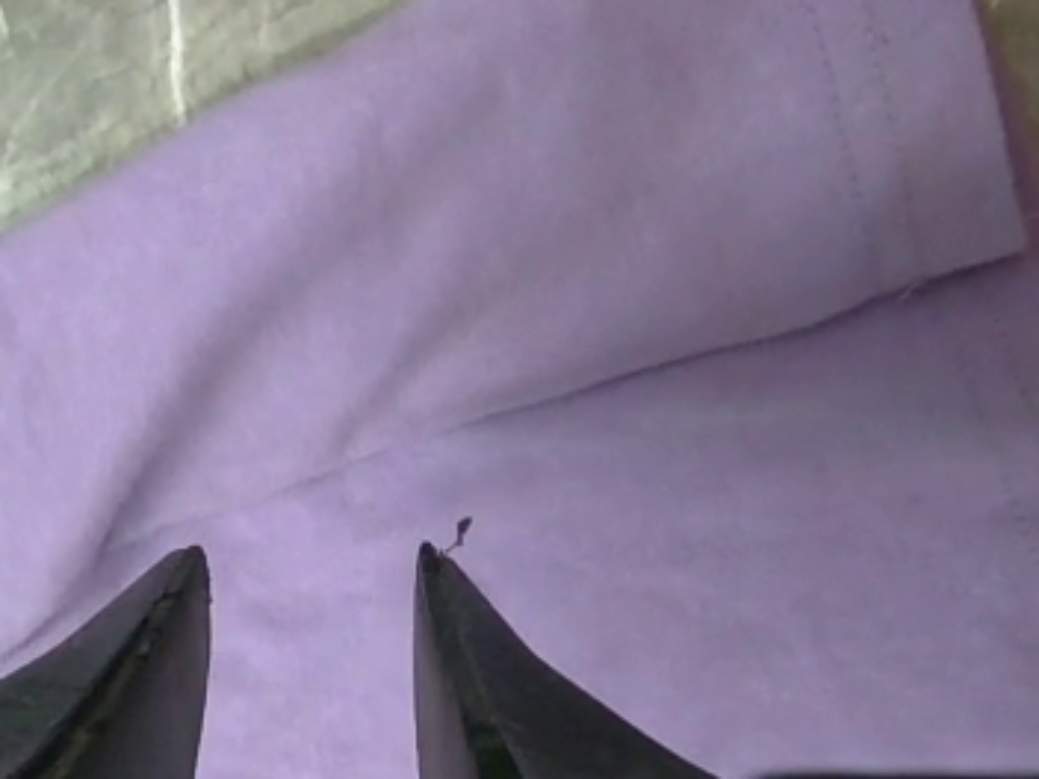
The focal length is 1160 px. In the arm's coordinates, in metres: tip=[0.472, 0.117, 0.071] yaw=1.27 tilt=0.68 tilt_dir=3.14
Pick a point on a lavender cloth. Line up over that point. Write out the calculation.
Lavender cloth: pixel (591, 267)
Going straight down, the gripper lands at: (392, 473)
Offset right in the picture ≈ 0.032 m
Offset up in the picture ≈ 0.036 m
Picture right, in the arm's axes = (cos(yaw), sin(yaw)) = (cos(1.27), sin(1.27)) = (0.296, 0.955)
Picture up, in the arm's axes = (-sin(yaw), cos(yaw)) = (-0.955, 0.296)
Move = offset right × picture right + offset up × picture up = 0.032 × (0.296, 0.955) + 0.036 × (-0.955, 0.296) = (-0.025, 0.041) m
New position = tip + move = (0.472, 0.117) + (-0.025, 0.041) = (0.447, 0.158) m
Length of the move = √((-0.025)² + 0.041²) = 0.048 m
Lined up already (within 0.02 m)? 0.048 ≥ 0.02, so no
